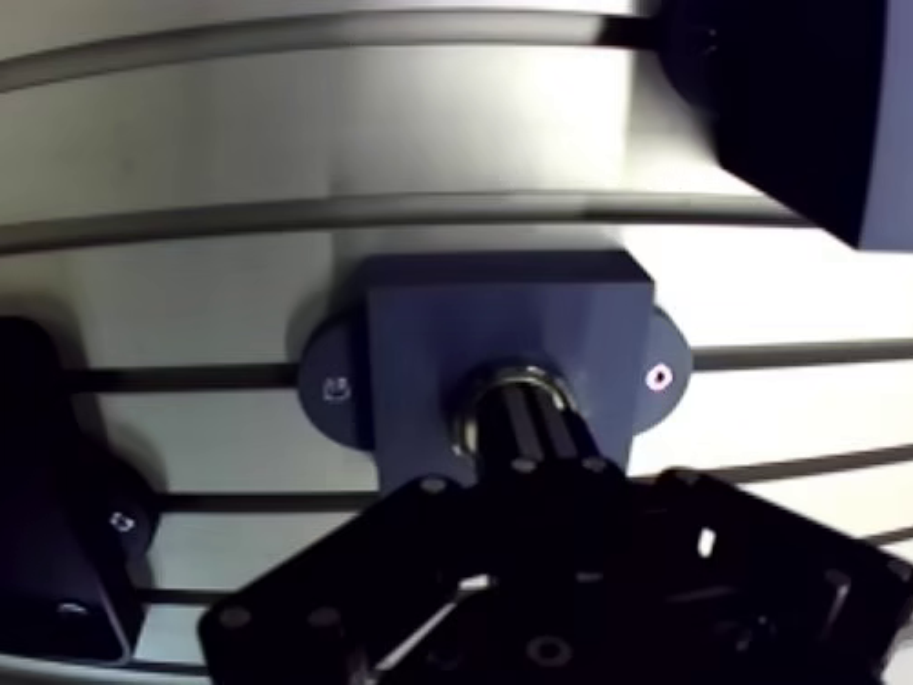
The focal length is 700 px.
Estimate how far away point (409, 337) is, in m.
0.179
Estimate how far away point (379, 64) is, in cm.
17.0
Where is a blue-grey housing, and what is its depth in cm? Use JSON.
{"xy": [407, 337], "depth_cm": 17.9}
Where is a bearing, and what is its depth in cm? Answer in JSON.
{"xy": [518, 379], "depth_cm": 17.6}
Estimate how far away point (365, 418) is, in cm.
20.7
